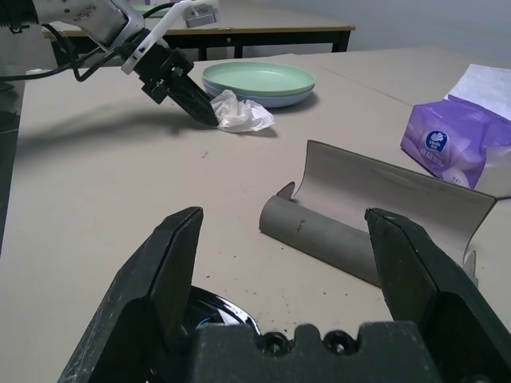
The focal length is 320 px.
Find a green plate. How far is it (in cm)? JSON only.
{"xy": [263, 79], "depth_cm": 56.5}
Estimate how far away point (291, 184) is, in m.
0.28
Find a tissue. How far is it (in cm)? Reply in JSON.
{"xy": [238, 116], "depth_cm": 40.2}
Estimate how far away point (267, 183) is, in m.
0.31
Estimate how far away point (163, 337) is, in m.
0.08
